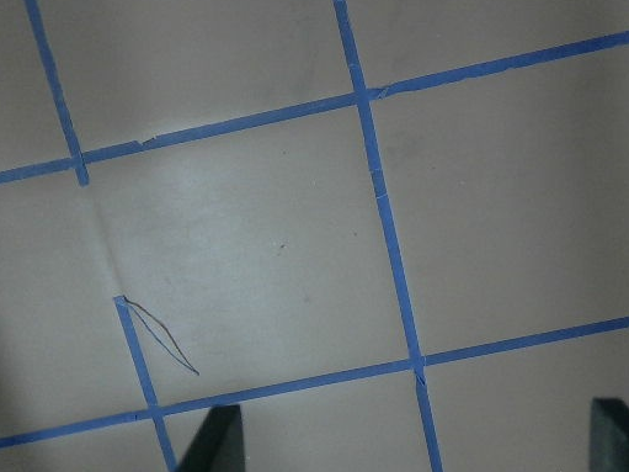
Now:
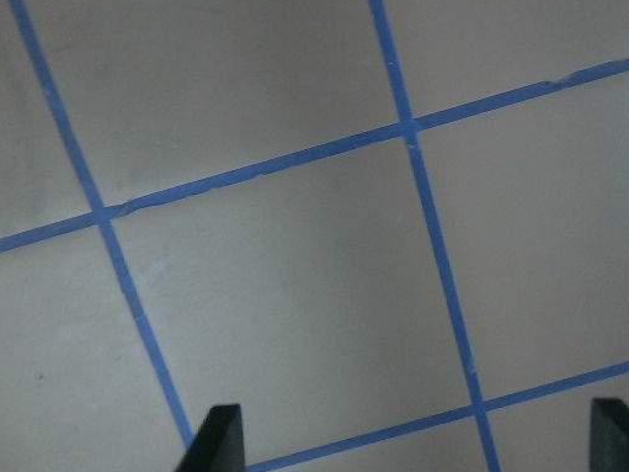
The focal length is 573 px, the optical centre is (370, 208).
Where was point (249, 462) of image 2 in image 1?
[459, 347]
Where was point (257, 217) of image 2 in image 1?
[503, 108]
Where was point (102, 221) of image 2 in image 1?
[362, 101]
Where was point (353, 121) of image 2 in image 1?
[603, 22]
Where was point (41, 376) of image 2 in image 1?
[282, 247]
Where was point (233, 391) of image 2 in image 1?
[456, 276]
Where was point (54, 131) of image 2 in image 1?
[333, 14]
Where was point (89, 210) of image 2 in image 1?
[351, 90]
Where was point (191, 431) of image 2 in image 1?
[410, 312]
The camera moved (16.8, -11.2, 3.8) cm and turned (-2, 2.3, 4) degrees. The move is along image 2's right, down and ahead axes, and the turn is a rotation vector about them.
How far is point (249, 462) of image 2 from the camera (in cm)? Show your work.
Same point in image 1: (459, 347)
Lens distortion: small
Without the rotation = (459, 347) rotated by (2, -2.3, -4) degrees = (444, 320)
Disparity in x = 444 - 249 = 195 px
Pixels from centre = 444 - 370 = 74 px
Depth = (focal length * move right - pixels from centre * move ahead) / disparity = (573 * 16.8 - 74 * 3.8) / 195 = (9626.4 - 281.2) / 195 = 9345.2 / 195 = 47.9 cm
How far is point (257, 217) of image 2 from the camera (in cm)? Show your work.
Same point in image 1: (503, 108)
Lens distortion: small
Without the rotation = (503, 108) rotated by (2, -2.3, -4) degrees = (472, 80)
Disparity in x = 472 - 257 = 215 px
Pixels from centre = 472 - 370 = 102 px
Depth = (focal length * move right - pixels from centre * move ahead) / disparity = (573 * 16.8 - 102 * 3.8) / 215 = (9626.4 - 387.6) / 215 = 9238.8 / 215 = 43.0 cm
